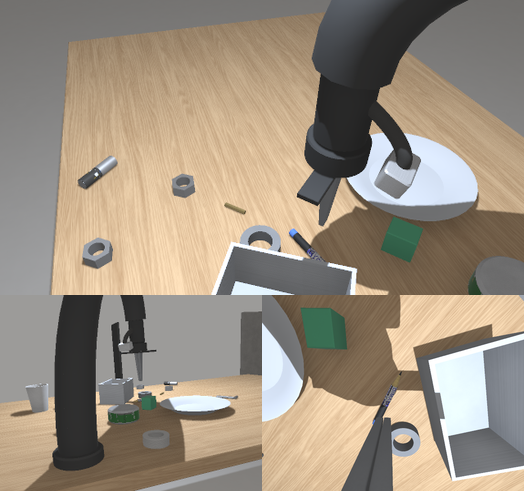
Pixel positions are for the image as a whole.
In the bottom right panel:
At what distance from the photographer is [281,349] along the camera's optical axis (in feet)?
0.57

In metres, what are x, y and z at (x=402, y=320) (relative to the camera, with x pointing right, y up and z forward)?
(0.012, 0.095, 0.163)

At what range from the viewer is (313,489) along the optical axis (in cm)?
25.8

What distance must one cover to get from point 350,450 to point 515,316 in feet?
1.03

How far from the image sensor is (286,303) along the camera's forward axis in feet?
0.53

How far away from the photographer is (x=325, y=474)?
245mm

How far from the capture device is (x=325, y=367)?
184mm

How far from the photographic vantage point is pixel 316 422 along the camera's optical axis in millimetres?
212

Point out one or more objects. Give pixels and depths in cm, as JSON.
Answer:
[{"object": "block", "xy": [324, 328], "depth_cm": 13.4}, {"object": "bin", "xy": [477, 405], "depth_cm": 19.0}, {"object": "pen", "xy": [388, 397], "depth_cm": 18.3}]

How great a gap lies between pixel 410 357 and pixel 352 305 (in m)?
0.10

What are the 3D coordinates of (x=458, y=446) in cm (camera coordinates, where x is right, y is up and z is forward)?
(9.5, -7.8, 18.2)

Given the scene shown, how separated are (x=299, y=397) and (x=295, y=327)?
0.10 metres

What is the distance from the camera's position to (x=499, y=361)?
14.4cm

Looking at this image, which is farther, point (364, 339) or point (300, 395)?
point (300, 395)

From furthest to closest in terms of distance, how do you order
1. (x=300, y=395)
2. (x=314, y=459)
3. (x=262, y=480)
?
(x=262, y=480) → (x=314, y=459) → (x=300, y=395)

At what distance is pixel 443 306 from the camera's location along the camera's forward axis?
0.514ft

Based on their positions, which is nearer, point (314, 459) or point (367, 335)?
point (367, 335)

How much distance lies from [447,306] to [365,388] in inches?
6.02
